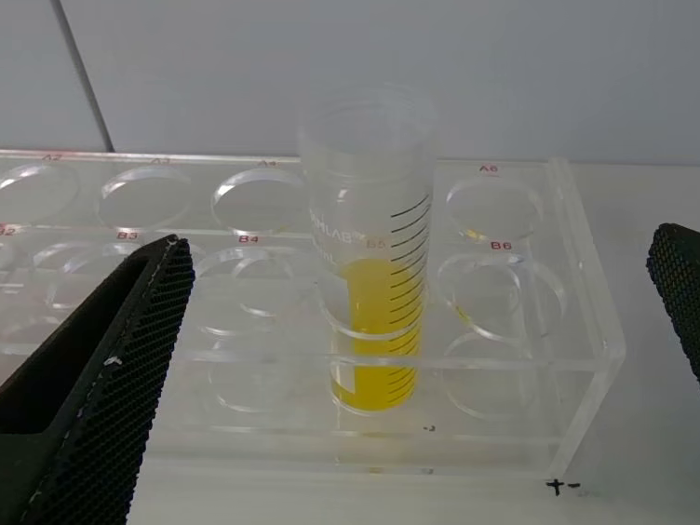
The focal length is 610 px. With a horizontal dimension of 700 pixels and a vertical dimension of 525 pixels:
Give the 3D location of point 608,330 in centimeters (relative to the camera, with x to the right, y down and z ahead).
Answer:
(6.5, 1.7, 15.0)

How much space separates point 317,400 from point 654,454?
4.69 inches

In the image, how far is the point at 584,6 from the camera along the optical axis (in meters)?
0.26

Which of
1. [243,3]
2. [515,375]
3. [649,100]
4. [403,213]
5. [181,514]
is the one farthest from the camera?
[649,100]

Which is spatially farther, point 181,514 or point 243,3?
point 243,3

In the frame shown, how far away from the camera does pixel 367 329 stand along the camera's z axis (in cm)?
15.5

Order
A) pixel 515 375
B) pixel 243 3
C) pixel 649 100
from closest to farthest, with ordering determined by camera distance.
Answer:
pixel 515 375
pixel 243 3
pixel 649 100

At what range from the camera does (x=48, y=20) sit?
0.921 feet

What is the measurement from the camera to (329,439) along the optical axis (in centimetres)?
21.0

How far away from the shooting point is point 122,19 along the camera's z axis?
10.96 inches

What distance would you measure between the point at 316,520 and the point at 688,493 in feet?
0.41

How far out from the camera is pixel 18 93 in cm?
31.0

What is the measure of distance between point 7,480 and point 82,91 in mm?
277

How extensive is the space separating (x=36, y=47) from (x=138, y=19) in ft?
0.18

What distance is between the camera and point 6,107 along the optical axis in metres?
0.32

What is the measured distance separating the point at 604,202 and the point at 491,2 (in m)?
0.11

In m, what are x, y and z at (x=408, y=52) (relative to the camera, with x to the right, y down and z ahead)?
(0.027, -0.097, 0.282)

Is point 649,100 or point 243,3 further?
point 649,100

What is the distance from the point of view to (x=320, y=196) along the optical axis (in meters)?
0.13

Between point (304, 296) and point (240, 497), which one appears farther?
point (304, 296)

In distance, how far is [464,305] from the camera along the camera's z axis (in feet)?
0.77

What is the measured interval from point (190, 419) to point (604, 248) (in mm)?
195

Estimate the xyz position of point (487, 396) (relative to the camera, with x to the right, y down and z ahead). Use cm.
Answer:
(5.0, 4.8, 21.5)
